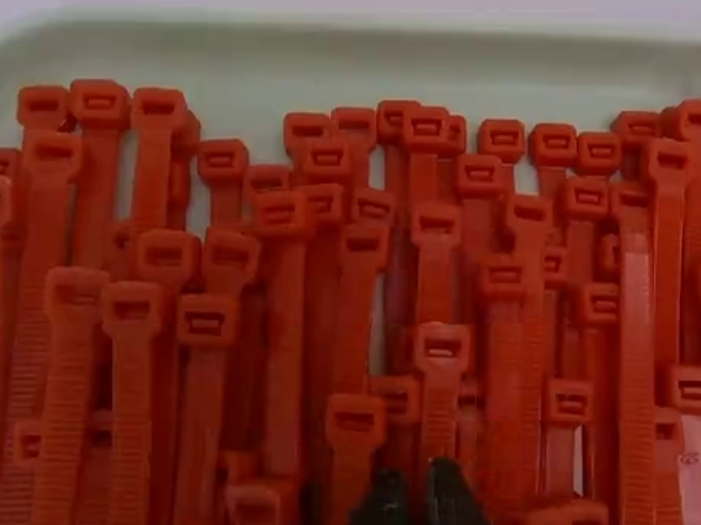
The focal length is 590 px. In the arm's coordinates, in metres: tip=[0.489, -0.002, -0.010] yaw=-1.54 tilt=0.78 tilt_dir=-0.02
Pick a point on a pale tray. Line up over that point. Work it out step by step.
Pale tray: pixel (372, 53)
Where the gripper would land: (418, 495)
Offset right in the picture ≈ -0.009 m
Offset up in the picture ≈ 0.088 m
Picture right, in the arm's axes = (cos(yaw), sin(yaw)) = (cos(-1.54), sin(-1.54)) = (0.031, -1.000)
Picture up, in the arm's axes = (-sin(yaw), cos(yaw)) = (1.000, 0.031)
Move = offset right × picture right + offset up × picture up = -0.009 × (0.031, -1.000) + 0.088 × (1.000, 0.031) = (0.088, 0.012) m
Target = tip + move = (0.489, -0.002) + (0.088, 0.012) = (0.577, 0.010) m
Length of the move = √(0.088² + 0.012²) = 0.089 m
Lined up before the move (within 0.02 m)? 0.089 ≥ 0.02, so no
